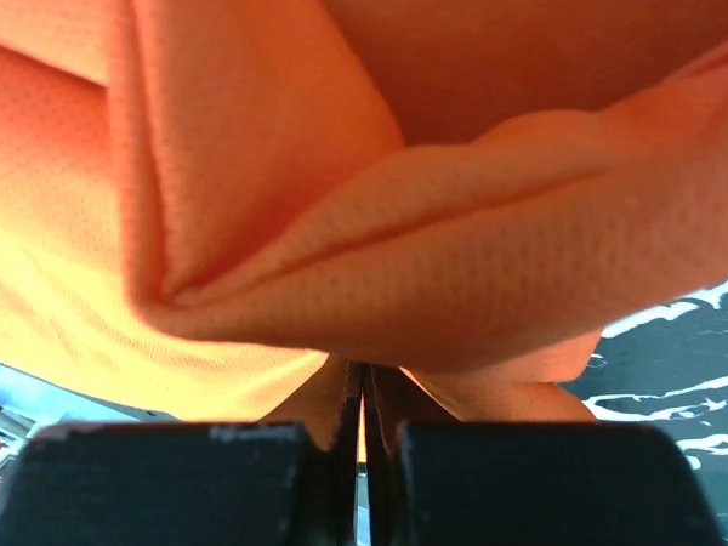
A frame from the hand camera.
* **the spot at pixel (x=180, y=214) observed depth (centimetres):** 7.5
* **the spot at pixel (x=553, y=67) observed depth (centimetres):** 7.2
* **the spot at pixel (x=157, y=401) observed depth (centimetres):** 18.3
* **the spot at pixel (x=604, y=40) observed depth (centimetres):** 6.7
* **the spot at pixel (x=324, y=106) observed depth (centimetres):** 7.9
